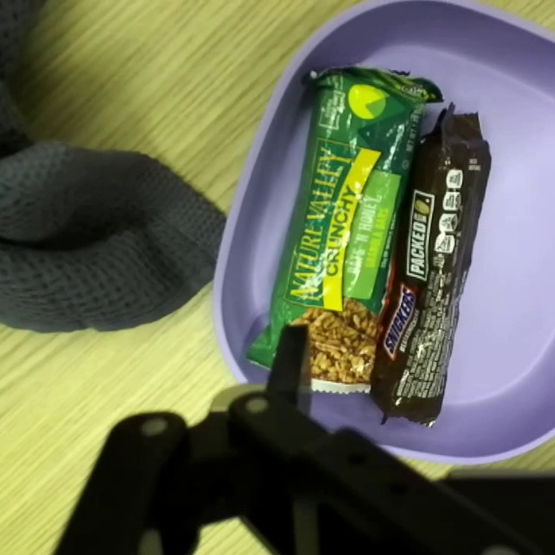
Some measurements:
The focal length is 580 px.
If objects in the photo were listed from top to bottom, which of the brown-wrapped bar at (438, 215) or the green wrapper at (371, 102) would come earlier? the green wrapper
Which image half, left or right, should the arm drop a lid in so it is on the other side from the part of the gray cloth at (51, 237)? right
